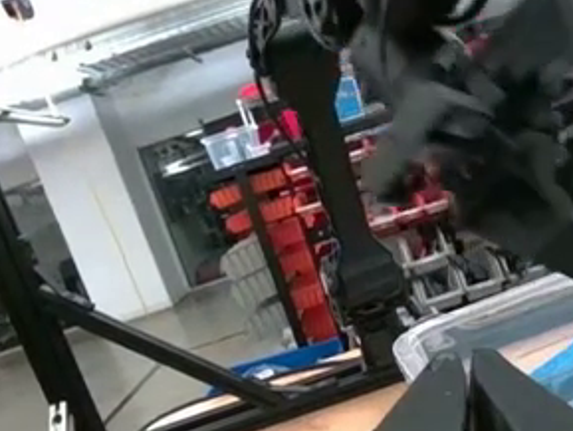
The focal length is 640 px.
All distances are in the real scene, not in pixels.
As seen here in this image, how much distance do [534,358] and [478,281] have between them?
81.09 inches

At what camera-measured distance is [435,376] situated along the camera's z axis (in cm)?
8.7

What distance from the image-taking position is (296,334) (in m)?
2.648

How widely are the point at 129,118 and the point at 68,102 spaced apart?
44.0cm

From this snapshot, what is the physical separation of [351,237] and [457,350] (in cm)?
33.1

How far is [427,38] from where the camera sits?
0.354 metres

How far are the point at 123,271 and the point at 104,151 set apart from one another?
2.987 feet

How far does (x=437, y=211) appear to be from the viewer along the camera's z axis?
227.9 centimetres

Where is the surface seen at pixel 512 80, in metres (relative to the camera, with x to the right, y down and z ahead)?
(0.116, -0.069, 0.321)

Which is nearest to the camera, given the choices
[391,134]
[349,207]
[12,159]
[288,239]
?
[391,134]

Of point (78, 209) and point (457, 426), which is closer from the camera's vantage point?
point (457, 426)

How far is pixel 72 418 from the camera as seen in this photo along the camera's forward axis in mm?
761

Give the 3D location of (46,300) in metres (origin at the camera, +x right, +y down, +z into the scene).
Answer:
(-0.264, 0.098, 0.769)

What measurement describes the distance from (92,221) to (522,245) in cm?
512.7

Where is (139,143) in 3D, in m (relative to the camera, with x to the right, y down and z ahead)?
(-1.079, -0.528, 5.193)

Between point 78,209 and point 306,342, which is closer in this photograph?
point 306,342

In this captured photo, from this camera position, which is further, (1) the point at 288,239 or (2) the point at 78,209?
(2) the point at 78,209

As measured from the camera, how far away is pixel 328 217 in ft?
2.318

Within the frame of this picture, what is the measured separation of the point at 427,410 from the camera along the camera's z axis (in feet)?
0.252

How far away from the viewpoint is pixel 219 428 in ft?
2.493

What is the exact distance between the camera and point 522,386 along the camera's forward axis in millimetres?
82

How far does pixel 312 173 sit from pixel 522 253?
0.418m

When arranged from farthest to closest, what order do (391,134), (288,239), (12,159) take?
1. (12,159)
2. (288,239)
3. (391,134)
